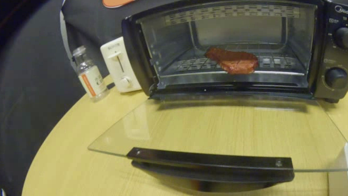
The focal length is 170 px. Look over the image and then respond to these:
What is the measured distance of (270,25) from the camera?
13.38 inches

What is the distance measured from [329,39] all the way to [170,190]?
0.28 meters

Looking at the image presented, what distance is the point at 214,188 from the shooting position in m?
0.11

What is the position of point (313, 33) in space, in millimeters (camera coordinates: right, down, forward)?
(159, -112, 152)

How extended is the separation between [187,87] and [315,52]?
0.651ft

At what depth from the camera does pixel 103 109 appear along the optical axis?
408 mm

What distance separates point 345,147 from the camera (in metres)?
0.08

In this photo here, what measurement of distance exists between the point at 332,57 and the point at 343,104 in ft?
0.38

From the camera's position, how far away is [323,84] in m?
0.17

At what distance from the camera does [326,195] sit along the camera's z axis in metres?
0.08

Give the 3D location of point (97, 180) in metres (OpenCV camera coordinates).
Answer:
(-0.125, 0.119, 0.202)

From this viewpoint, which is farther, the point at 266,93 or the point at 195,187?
the point at 266,93

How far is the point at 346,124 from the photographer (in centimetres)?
14.0

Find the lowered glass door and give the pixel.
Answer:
(222, 128)

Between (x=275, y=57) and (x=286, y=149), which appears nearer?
(x=286, y=149)

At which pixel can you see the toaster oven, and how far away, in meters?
[243, 46], 0.386 meters

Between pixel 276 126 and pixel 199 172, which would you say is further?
pixel 276 126

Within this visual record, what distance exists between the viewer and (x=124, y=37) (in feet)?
0.84

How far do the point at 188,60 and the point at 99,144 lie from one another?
0.25 m
